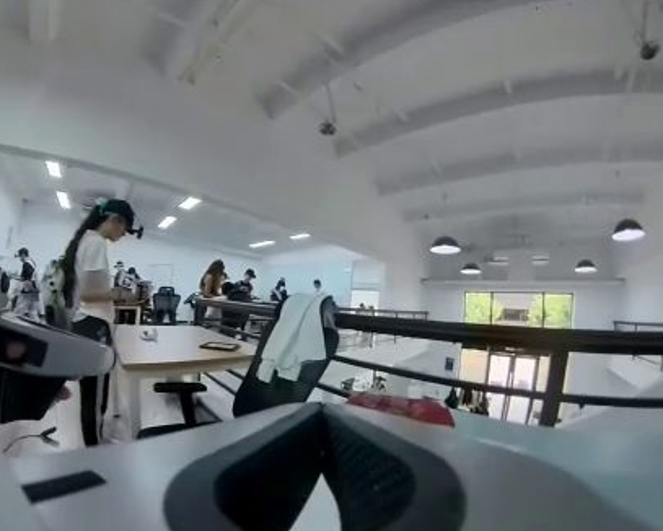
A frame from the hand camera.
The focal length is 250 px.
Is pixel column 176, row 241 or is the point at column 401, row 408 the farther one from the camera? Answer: Pixel column 176, row 241
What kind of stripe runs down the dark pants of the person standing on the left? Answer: A white vertical stripe
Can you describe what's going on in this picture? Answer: Several people, some wearing caps, stand working at tables in a bright white upper-level room with a railing overlooking a glass entrance below.
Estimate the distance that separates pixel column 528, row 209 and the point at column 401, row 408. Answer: 5.72 m
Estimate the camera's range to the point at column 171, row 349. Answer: 1.13 m
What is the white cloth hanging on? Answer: The white cloth is draped over the back of a dark chair.
